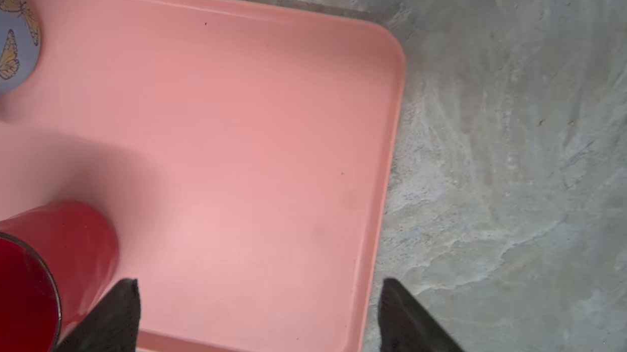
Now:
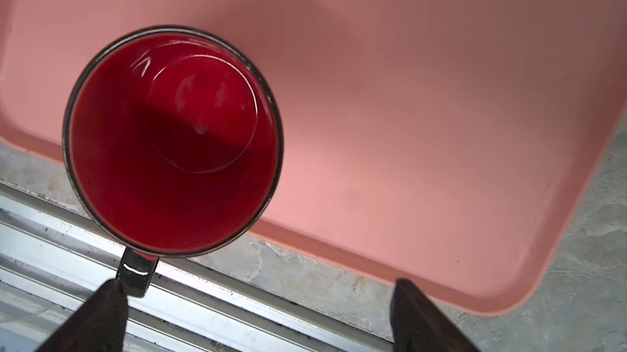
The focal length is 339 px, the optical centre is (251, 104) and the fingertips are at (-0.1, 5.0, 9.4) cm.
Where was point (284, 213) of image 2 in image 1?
[152, 321]
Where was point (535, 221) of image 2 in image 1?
[351, 293]
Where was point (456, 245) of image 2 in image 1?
[294, 325]
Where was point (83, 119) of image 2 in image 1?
out of view
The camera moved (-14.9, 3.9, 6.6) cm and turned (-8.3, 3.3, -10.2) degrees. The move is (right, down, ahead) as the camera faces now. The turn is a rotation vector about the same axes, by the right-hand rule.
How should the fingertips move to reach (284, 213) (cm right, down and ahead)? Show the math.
Match in image 1: (152, 321)
Lens distortion: small
Without the rotation = (152, 321) rotated by (8.3, -3.3, 10.2) degrees = (108, 240)
Disparity in x = 108 - 284 = -176 px
Pixels from centre = 108 - 251 = -143 px
Depth = (focal length × move right - pixels from centre × move ahead) / disparity = (339 × (-14.9) - (-143) × 6.6) / (-176) = (-5051.1 - (-943.8)) / (-176) = -4107.3 / (-176) = 23.3 cm
Right of the camera ≈ 2.3 cm
Down from the camera ≈ 7.0 cm
Offset = (right, down, depth) - fingertips = (2.3, 7.0, 23.3) - (-0.1, 5.0, 9.4) = (2.4, 2.0, 13.9) cm
Between the fingers? no
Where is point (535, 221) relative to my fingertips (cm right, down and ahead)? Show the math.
Match in image 1: (351, 293)
Lens distortion: small
Without the rotation = (351, 293) rotated by (8.3, -3.3, 10.2) degrees = (296, 243)
Disparity in x = 296 - 535 = -239 px
Pixels from centre = 296 - 251 = 45 px
Depth = (focal length × move right - pixels from centre × move ahead) / disparity = (339 × (-14.9) - 45 × 6.6) / (-239) = (-5051.1 - 297) / (-239) = -5348.1 / (-239) = 22.4 cm
Right of the camera ≈ 18.8 cm
Down from the camera ≈ 7.2 cm
Offset = (right, down, depth) - fingertips = (18.8, 7.2, 22.4) - (-0.1, 5.0, 9.4) = (18.9, 2.2, 13.0) cm
Between the fingers? no
